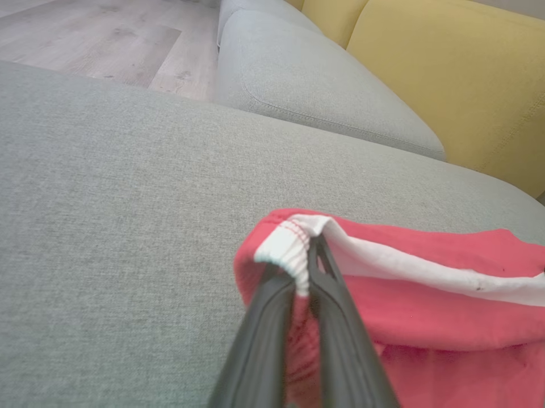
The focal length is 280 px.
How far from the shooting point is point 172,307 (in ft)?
0.482

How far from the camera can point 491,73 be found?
2.091 ft

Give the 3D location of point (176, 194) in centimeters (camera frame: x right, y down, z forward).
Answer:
(-6.8, -0.7, 20.7)

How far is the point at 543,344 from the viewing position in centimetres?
16.3

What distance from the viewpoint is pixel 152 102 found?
12.37 inches

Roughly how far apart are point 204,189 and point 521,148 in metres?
0.753

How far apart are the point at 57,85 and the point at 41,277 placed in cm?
23.6

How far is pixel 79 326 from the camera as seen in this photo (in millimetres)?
131

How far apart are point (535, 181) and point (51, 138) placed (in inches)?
38.37

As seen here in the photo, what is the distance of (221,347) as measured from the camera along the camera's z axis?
0.455 ft

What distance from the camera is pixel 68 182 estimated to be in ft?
0.625

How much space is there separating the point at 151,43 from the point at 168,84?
0.555 meters

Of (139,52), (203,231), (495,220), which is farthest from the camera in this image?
(139,52)

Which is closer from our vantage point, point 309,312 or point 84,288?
point 309,312

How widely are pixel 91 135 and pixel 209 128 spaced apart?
0.103 meters

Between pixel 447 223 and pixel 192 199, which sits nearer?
pixel 192 199

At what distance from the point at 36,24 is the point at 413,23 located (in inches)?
67.00

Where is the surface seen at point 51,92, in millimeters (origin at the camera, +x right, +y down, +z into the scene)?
(-207, -105, 277)

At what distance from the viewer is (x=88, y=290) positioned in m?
0.144

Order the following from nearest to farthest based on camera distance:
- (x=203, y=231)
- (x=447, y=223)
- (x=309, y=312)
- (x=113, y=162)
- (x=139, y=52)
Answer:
(x=309, y=312) < (x=203, y=231) < (x=113, y=162) < (x=447, y=223) < (x=139, y=52)

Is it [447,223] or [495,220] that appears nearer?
[447,223]

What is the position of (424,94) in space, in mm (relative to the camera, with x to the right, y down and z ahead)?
(484, -349, 845)

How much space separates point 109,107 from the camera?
0.918ft
